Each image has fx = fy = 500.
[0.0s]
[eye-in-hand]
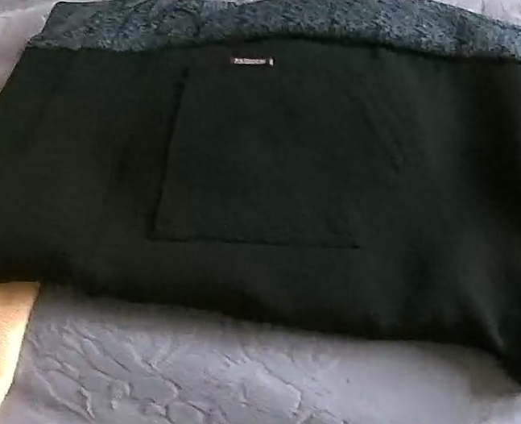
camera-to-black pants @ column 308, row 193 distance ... 22.1 cm
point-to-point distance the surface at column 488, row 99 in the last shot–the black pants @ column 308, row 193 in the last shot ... 11.7 cm
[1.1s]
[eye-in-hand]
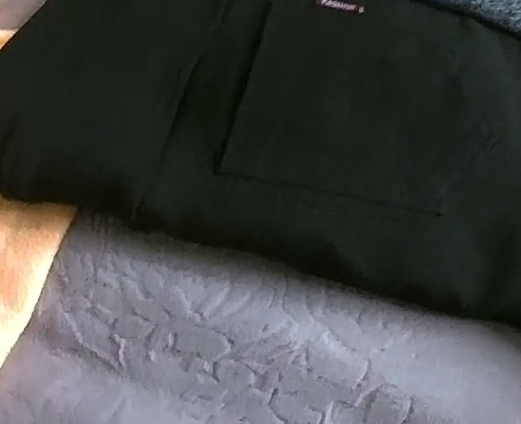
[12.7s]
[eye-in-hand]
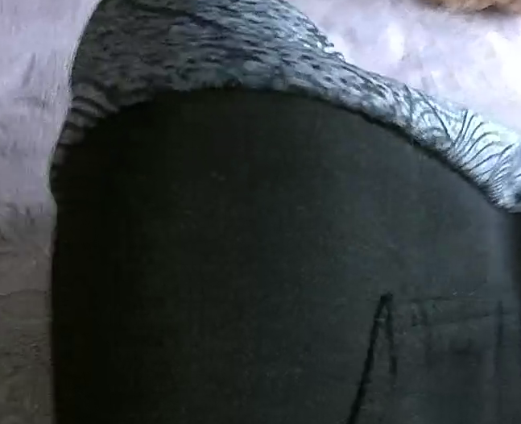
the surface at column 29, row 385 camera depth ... 10.9 cm
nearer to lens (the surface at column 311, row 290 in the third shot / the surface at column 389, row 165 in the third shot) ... The surface at column 311, row 290 in the third shot
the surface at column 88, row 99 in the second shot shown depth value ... 19.8 cm
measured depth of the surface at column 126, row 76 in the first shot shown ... 26.0 cm
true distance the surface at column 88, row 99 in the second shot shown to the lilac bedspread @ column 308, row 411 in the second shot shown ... 15.4 cm
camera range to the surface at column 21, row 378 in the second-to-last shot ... 17.4 cm
